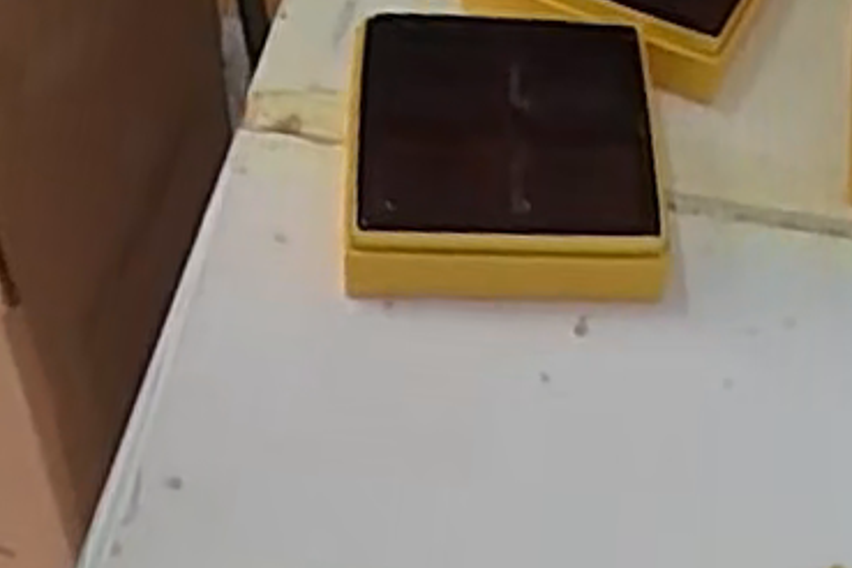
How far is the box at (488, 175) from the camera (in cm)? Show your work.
Endpoints: (344, 157), (661, 159)
Physical span ≈ 10.2 cm
Span in the image = √((661 − 344)² + (159 − 157)²) = 317 px
Focal length ≈ 1480 px
Distance = focal length × physical span / span in the image = 1480 × 10.2 / 317 = 47.6 cm
